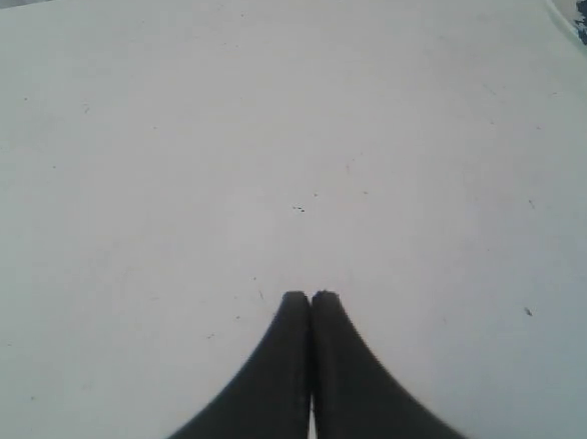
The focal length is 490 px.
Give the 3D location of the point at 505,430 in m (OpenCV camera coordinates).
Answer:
(0.085, 0.084, 0.201)

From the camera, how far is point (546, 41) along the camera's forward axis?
394mm

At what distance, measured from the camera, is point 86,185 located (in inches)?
13.45

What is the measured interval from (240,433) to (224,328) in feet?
0.62

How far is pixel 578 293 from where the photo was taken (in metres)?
0.24

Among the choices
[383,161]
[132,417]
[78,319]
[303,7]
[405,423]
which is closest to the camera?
[405,423]

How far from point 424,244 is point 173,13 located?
38.3 centimetres

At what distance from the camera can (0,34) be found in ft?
1.74

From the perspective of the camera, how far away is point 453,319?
0.777ft

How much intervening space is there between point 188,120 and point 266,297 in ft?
0.59

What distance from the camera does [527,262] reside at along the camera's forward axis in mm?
253

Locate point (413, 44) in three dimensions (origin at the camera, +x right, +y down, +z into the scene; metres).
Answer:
(0.102, -0.150, 0.414)

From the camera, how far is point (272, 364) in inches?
3.33

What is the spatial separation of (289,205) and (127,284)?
0.10 m

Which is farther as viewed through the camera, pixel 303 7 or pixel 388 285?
pixel 303 7

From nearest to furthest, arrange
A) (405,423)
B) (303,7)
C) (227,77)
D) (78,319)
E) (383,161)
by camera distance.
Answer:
(405,423) < (78,319) < (383,161) < (227,77) < (303,7)

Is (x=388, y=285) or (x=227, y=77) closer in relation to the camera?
(x=388, y=285)

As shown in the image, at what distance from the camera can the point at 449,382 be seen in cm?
21.7

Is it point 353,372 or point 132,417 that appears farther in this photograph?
point 132,417

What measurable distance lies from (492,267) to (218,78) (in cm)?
27.1

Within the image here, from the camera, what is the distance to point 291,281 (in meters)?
0.26

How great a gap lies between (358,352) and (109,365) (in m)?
0.19

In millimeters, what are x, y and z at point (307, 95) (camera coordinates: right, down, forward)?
(11, -98, 383)
